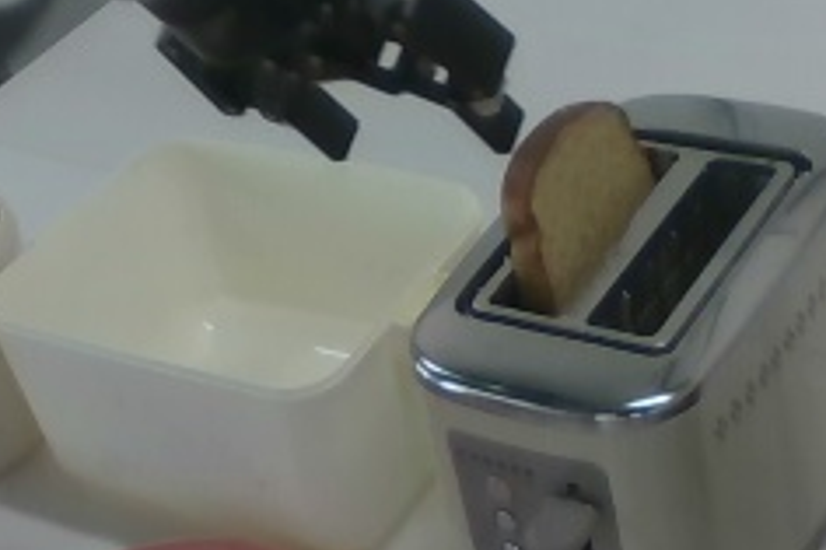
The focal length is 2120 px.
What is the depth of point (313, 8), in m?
0.807
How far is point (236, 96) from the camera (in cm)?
91.2
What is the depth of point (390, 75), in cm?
83.6
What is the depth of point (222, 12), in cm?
79.3
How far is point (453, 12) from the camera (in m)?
0.814
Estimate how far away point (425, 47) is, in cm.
81.2
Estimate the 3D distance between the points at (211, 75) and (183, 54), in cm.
1.8
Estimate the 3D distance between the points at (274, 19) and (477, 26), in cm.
8.2
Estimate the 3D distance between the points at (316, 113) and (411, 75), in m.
0.094
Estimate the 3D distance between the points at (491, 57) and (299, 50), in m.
0.078
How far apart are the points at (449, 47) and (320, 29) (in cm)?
5.4
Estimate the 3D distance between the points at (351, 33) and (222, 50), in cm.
5.1
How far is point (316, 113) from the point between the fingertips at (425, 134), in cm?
4.9
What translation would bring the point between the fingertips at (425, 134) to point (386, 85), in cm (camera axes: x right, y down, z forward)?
-1.9, -1.7, -7.0
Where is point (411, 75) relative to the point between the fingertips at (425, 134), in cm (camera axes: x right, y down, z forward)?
-0.9, -2.1, -7.2
